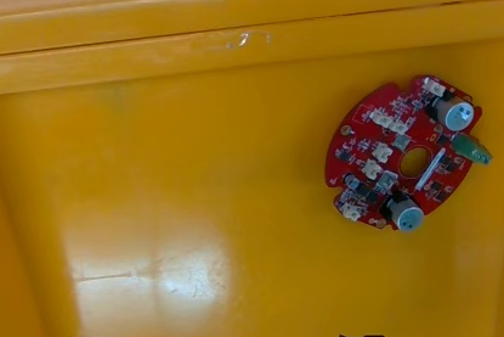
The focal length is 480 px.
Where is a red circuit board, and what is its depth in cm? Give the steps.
Location: (406, 121)
Endpoints: (362, 221), (442, 81)
Size in pixels = √((442 - 362)² + (221 - 81)²) = 161 px
Physical size ≈ 9.0 cm
Distance from the camera = focal length · physical size / size in pixels = 480 · 9.0 / 161 = 26.8 cm
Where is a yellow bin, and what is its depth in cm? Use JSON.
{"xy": [159, 23], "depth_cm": 18.1}
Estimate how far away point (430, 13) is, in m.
0.183
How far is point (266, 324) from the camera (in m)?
0.313
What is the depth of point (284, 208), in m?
0.283
